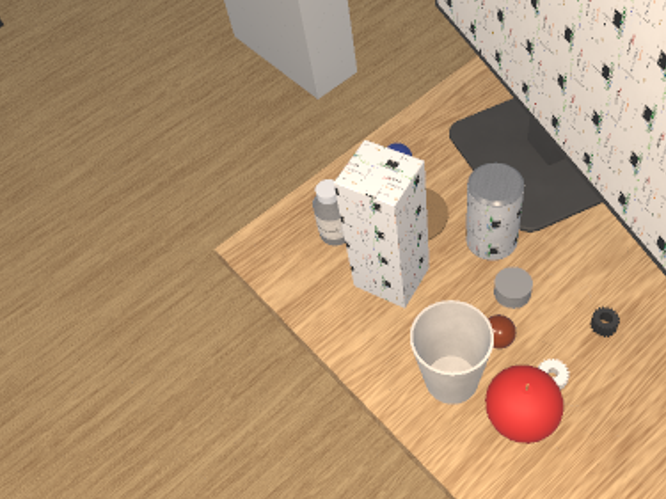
Question: The can located at column 494, row 210: less than 17 inches from camera?
Answer: no

Question: Find the distance between the box located at column 384, row 221 and the camera. Measure in inches.
Answer: The camera is 31.5 inches from the box located at column 384, row 221.

Question: how much deeper in the frame is the bottle located at column 327, row 213 than the monitor located at column 594, row 38
Measure in inches.
Answer: It's 7.0 inches farther away.

